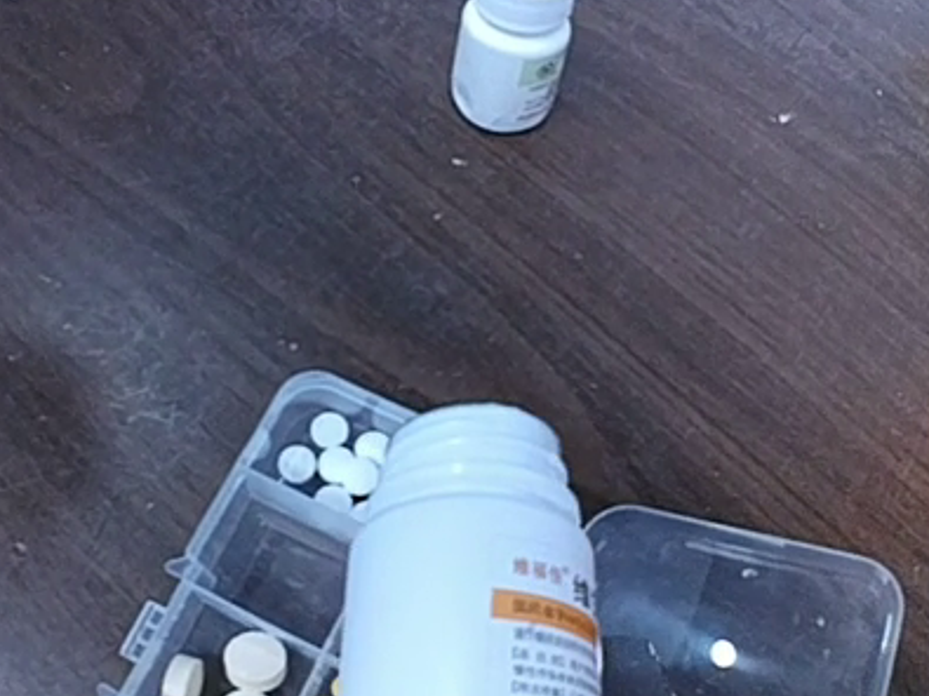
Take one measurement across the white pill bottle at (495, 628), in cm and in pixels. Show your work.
Physical size ≈ 3.0 cm
Edge pixels: (344, 628), (596, 628)
Size in the image = 596 - 344 = 252 px
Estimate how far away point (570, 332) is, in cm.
19.3
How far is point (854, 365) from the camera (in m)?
0.198
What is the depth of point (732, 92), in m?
0.244
